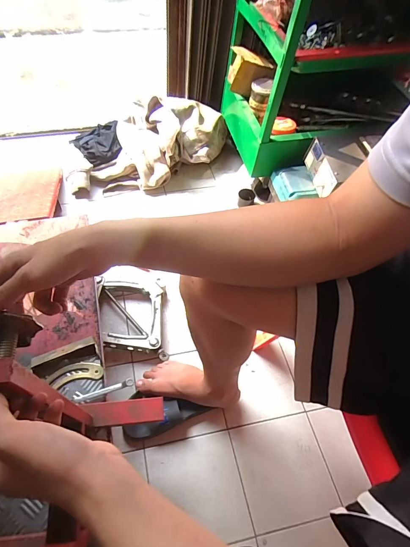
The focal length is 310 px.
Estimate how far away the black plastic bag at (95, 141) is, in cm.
119.4
